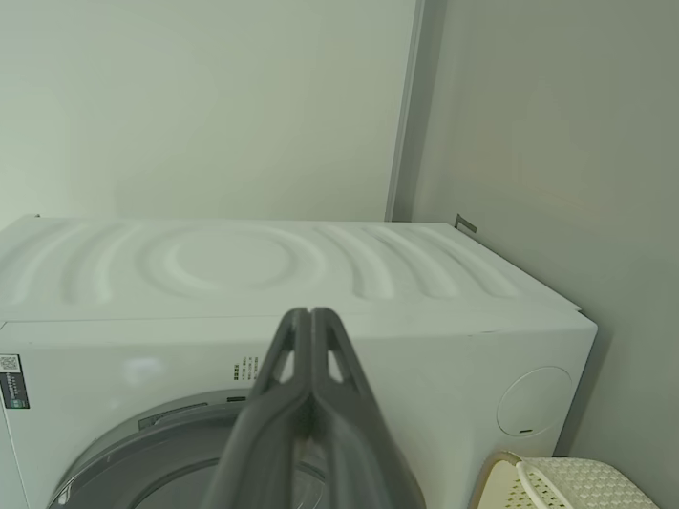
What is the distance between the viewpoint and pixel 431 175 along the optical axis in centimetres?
105.6

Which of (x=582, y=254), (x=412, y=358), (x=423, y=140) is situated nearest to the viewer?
(x=412, y=358)

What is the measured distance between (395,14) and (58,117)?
0.699 metres

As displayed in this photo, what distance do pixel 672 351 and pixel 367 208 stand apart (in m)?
0.697

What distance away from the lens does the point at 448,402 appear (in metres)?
0.520

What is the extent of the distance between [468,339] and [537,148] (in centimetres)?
35.1

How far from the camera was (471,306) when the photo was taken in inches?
22.70

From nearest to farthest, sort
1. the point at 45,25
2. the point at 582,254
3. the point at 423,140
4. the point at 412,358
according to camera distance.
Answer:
the point at 412,358
the point at 582,254
the point at 45,25
the point at 423,140

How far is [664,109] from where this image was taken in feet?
1.743

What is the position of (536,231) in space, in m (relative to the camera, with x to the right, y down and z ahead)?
(0.279, -0.030, 0.707)

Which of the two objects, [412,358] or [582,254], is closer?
[412,358]

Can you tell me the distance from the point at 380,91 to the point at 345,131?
10.6 centimetres

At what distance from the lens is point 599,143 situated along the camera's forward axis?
0.611 metres

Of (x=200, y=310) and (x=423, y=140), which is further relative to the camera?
(x=423, y=140)

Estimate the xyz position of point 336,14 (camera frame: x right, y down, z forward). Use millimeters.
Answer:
(-9, -467, 987)

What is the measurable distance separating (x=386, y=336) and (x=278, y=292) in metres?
0.160

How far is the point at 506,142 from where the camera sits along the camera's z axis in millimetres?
796

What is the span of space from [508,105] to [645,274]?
0.381m

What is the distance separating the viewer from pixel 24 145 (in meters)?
0.912

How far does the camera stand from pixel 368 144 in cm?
105.7

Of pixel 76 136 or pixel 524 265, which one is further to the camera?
pixel 76 136

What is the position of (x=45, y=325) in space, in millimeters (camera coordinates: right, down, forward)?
(-323, 76, 481)

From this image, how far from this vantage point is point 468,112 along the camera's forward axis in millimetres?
926
